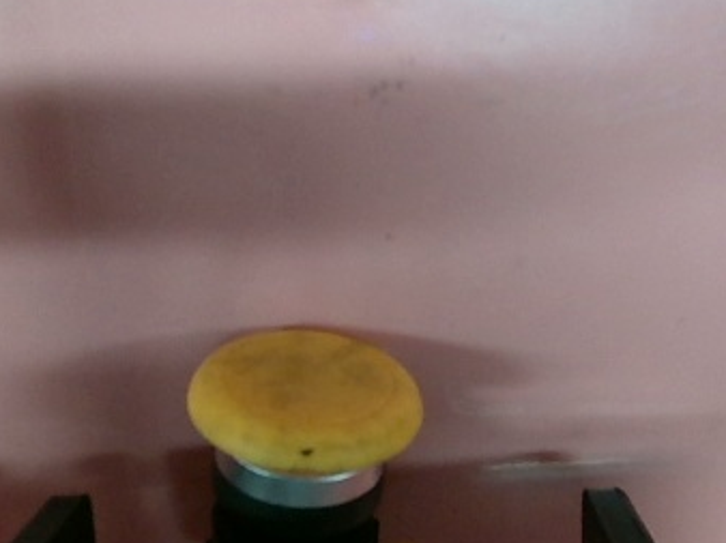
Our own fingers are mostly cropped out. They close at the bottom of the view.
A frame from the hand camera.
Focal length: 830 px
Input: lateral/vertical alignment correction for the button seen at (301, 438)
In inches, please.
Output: The sideways and vertical offset from the gripper's axis to the button seen at (301, 438) is 0.2 inches left and 1.0 inches up.
